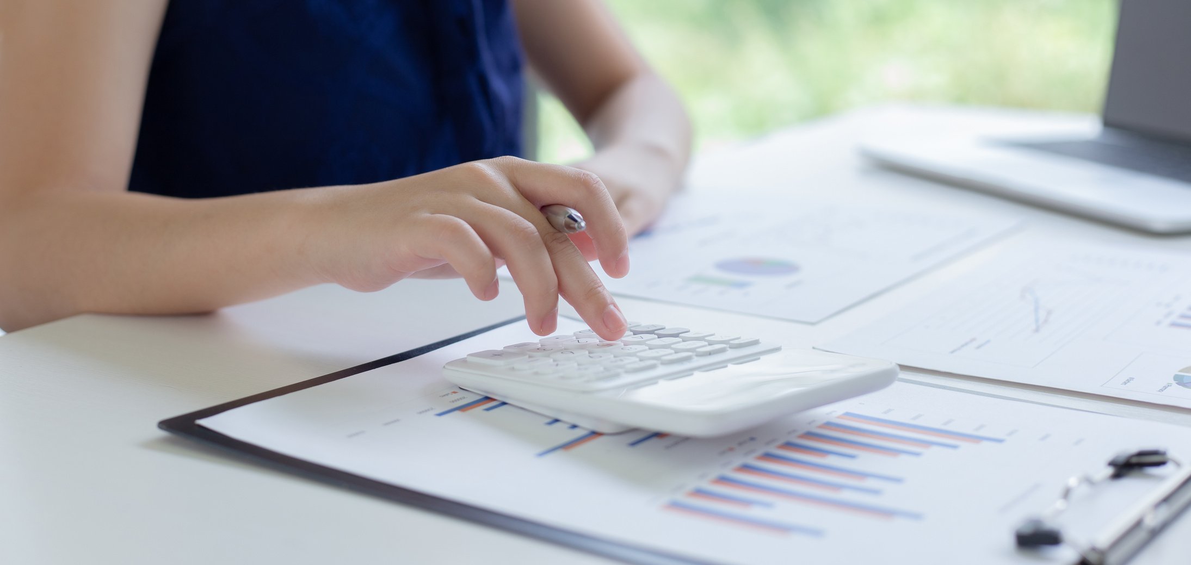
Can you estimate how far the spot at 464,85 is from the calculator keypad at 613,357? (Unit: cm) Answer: 43.8 centimetres
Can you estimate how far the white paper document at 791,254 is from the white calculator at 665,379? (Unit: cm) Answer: 30.4 centimetres
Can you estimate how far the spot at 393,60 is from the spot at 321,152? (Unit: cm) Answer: 7.5 centimetres
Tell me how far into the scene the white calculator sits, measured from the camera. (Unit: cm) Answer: 59.1 centimetres
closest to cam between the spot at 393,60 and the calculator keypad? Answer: the calculator keypad
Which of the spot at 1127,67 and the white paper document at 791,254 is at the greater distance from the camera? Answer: the spot at 1127,67
